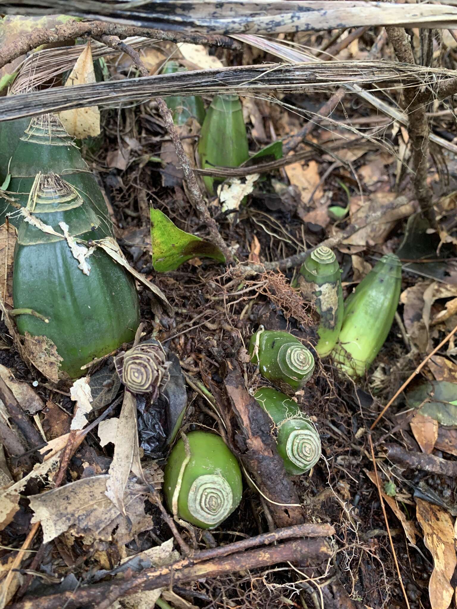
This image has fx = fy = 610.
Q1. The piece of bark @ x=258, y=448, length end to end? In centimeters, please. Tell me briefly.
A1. Maybe 10.1 cm.

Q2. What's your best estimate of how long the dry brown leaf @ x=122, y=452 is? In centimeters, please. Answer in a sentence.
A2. I'd guess 6.7 cm.

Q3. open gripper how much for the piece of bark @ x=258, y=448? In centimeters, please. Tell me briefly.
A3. Something like 2.2 cm.

